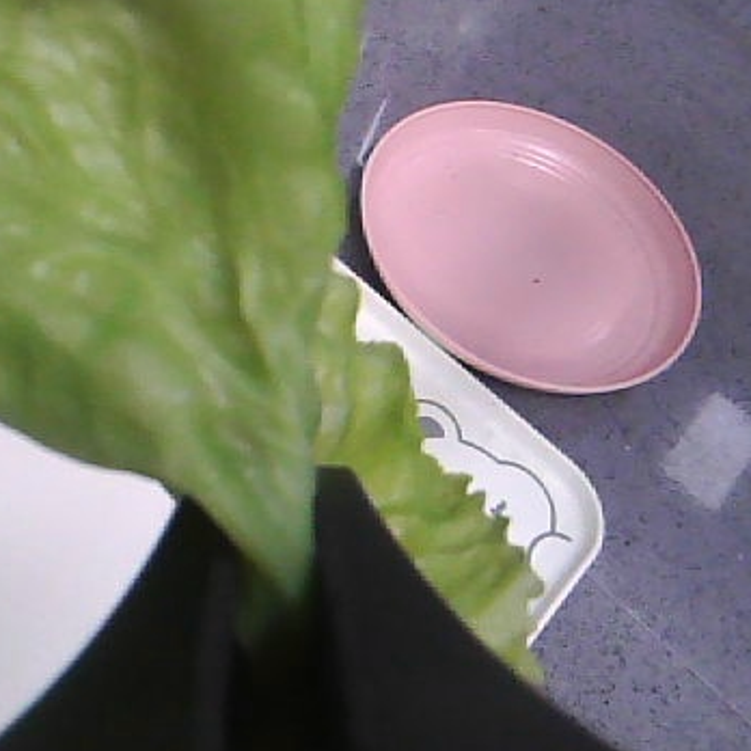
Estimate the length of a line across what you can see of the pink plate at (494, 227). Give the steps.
True size ≈ 19.7 cm
Edges: (372, 154), (686, 343)
Apparent size = sqrt((686 - 372)^2 + (343 - 154)^2) = 366 px
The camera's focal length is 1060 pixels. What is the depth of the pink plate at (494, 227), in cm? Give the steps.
Depth = focal length * true size / apparent size = 1060 * 19.7 / 366 = 57.1 cm
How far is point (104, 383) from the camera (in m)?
0.095
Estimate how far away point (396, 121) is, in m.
0.655
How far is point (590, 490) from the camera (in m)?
0.516
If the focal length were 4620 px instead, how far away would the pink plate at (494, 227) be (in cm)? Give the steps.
Depth = focal length * true size / apparent size = 4620 * 19.7 / 366 = 248.7 cm
